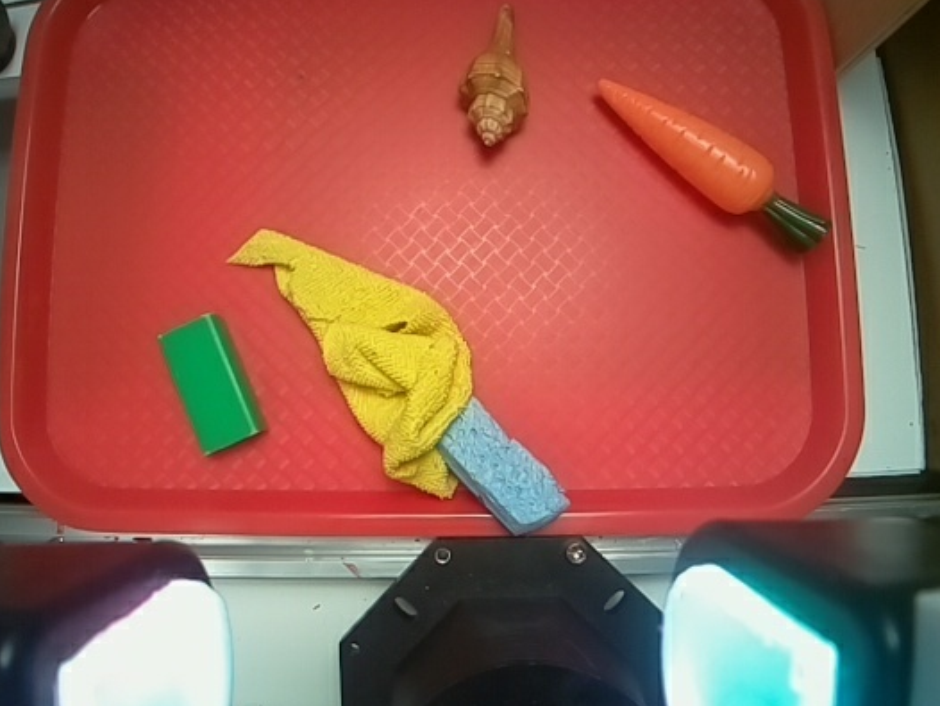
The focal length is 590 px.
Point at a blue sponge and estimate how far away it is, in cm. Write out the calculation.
Location: (508, 476)
Edges: (453, 424), (551, 523)
Apparent span = sqrt((551 - 453)^2 + (523 - 424)^2) = 139 px
Real span: about 5.9 cm
Depth = focal length * real span / apparent span = 590 * 5.9 / 139 = 25.0 cm
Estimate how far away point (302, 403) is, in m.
0.280
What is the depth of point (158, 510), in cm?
26.7
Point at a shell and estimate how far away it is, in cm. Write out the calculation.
Location: (494, 95)
Edges: (463, 82), (520, 72)
Apparent span = sqrt((520 - 463)^2 + (82 - 72)^2) = 58 px
Real span: about 2.7 cm
Depth = focal length * real span / apparent span = 590 * 2.7 / 58 = 27.5 cm
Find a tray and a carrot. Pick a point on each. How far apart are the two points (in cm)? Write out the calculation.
Tray: pixel (49, 195), depth: about 28.7 cm
Carrot: pixel (694, 152), depth: about 26.8 cm
Offset across the image: about 31.5 cm
Depth offset = 28.7 - 26.8 = 1.9 cm
Straight-line distance = sqrt(offset across the image^2 + depth offset^2) = sqrt(31.5^2 + 1.9^2) = 31.6 cm
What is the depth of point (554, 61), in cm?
29.1
